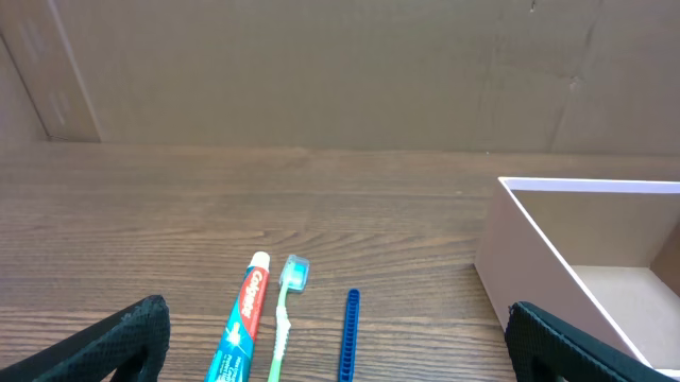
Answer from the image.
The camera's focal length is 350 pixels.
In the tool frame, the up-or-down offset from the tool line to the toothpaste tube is 15 cm down.
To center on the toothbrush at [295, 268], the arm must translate left.
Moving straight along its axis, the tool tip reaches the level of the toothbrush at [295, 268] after 20 cm.
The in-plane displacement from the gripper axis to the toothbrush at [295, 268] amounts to 4 cm left and 14 cm down.
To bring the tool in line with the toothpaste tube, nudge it left.
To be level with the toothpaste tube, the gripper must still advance 9 cm.
